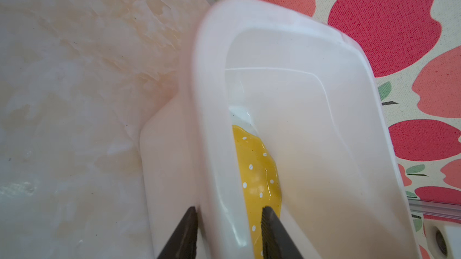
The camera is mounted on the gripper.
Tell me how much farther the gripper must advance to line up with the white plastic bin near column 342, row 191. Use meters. The approach-axis offset between the TCP and the white plastic bin near column 342, row 191 is 0.095 meters.
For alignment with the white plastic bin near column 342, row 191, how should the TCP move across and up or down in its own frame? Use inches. In the gripper's frame, pointing the fingers straight at the white plastic bin near column 342, row 191 calls for a shift of 5.3 inches right and 3.7 inches down.
